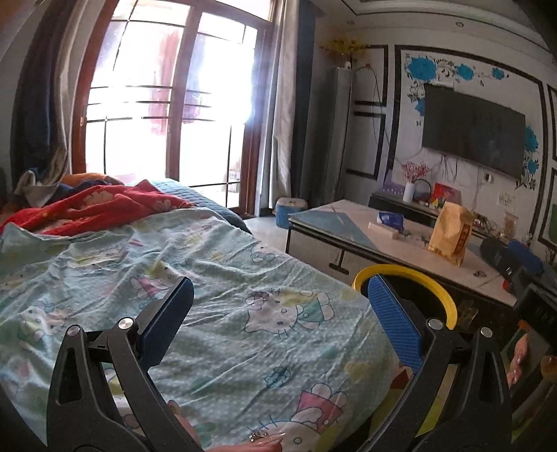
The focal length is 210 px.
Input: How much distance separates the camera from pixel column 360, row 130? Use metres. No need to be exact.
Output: 2.32 metres.
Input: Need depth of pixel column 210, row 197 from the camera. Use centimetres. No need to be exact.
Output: 202 centimetres.
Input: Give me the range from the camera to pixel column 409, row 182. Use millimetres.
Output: 1900 millimetres.
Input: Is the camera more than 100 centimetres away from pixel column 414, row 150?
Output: Yes.
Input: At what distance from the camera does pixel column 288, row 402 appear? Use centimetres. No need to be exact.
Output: 15 centimetres.
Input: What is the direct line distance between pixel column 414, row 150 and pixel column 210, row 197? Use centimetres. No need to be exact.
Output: 223 centimetres.
